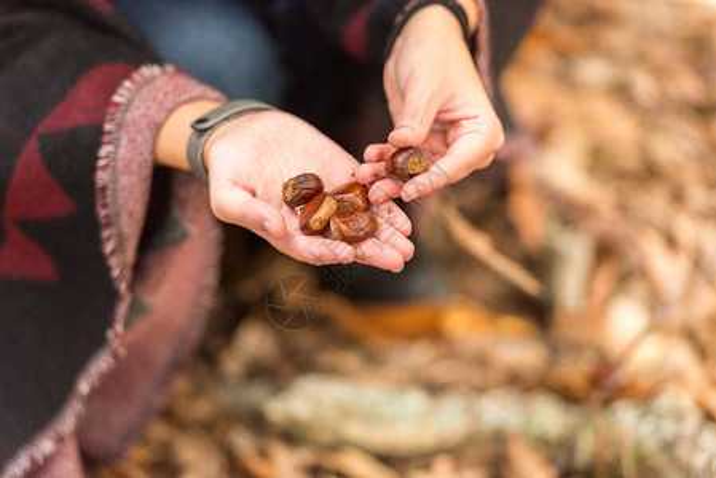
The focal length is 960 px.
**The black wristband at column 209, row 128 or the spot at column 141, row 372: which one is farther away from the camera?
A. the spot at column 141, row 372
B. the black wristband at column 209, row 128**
A

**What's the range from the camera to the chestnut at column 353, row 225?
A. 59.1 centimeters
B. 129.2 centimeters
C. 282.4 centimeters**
A

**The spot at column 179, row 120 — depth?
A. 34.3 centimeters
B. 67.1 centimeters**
B

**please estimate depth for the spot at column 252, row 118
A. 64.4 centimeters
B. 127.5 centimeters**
A

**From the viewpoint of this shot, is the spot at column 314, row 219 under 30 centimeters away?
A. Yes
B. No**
B

